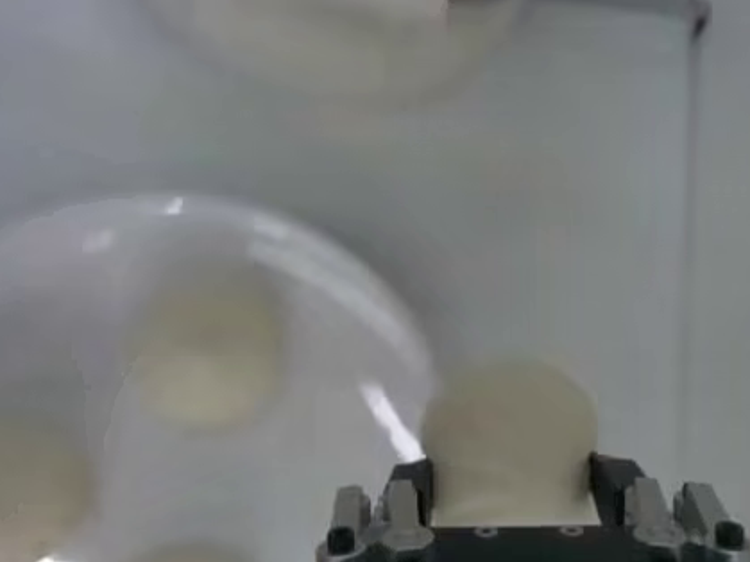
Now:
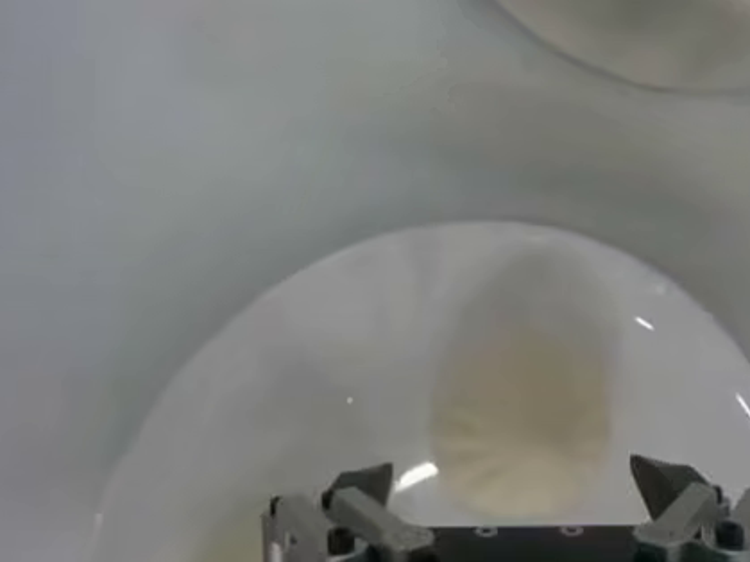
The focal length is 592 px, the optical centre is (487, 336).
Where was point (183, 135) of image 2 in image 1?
out of view
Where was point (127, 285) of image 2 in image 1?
out of view
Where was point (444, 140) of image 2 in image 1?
[143, 86]
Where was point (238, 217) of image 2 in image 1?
out of view
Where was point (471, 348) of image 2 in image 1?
[174, 257]
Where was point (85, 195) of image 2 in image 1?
out of view
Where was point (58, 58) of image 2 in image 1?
out of view
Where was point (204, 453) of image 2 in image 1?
out of view
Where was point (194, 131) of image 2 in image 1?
out of view
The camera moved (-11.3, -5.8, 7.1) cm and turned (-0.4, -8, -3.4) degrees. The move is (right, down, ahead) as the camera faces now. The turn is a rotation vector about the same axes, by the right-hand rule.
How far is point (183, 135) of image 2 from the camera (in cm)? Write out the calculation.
Same point in image 1: out of view, so can't triangulate
Estimated depth ~ 23.7 cm
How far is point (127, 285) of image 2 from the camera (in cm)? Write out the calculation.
Same point in image 1: out of view, so can't triangulate
Estimated depth ~ 23.2 cm
